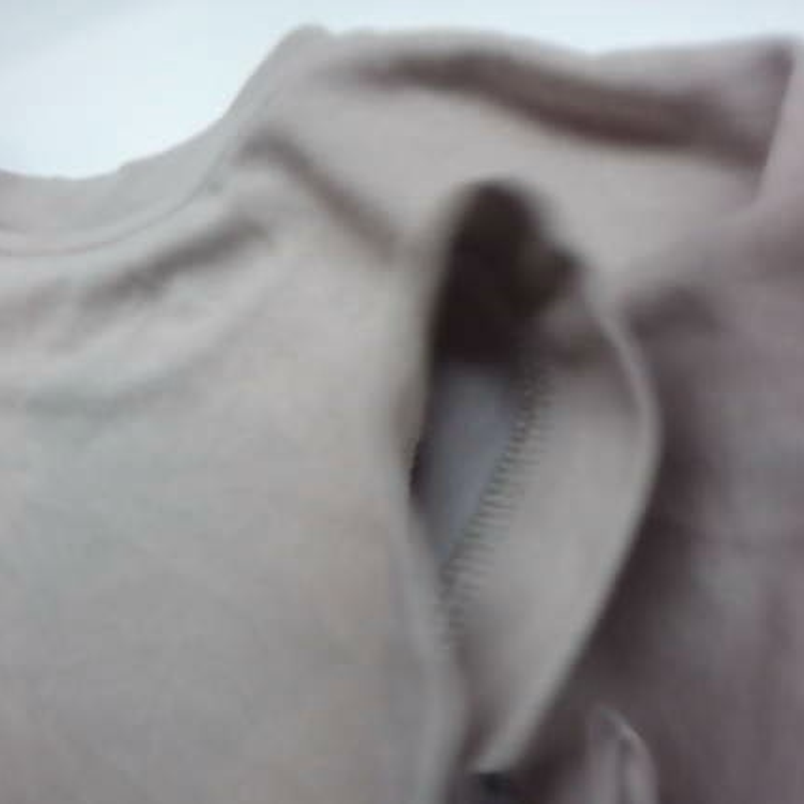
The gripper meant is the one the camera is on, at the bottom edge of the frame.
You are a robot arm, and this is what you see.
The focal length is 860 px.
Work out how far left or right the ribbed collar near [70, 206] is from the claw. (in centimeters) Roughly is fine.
7 cm to the left
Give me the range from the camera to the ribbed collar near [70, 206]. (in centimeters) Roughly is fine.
29 cm
